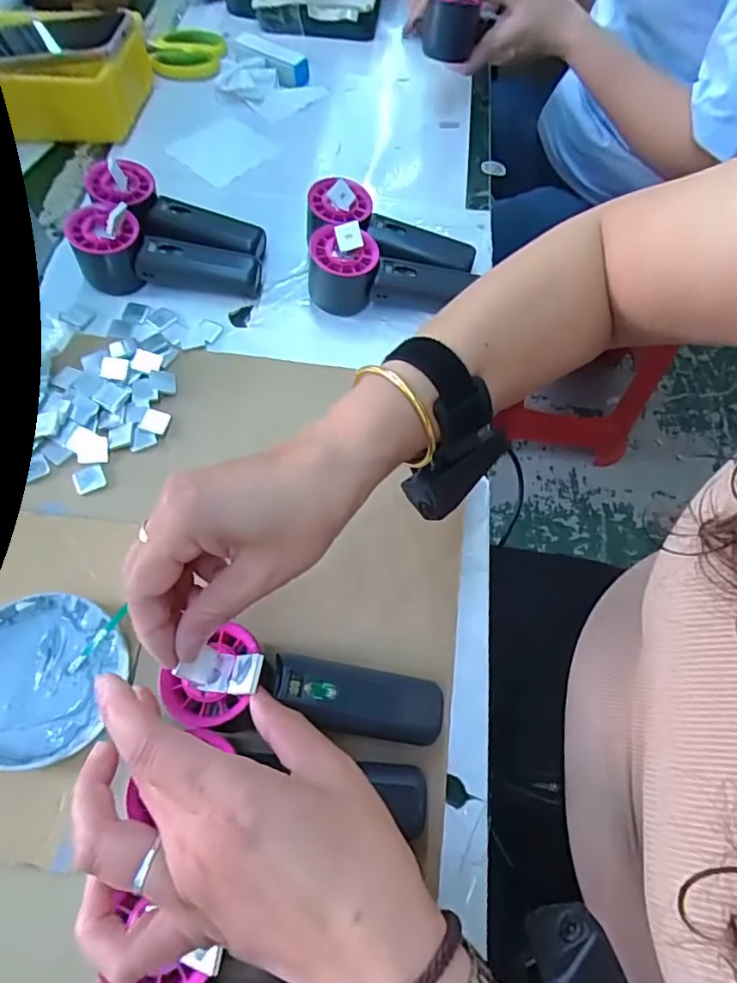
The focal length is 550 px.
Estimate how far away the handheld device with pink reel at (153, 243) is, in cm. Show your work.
Opposite edges: (68, 243), (266, 247)
Real size ~ 17.0 cm
Size in the image = sqrt((266 - 68)**2 + (247 - 243)**2) = 198 px
Distance = focal length * real size / size in the image = 550 * 17.0 / 198 = 47.2 cm
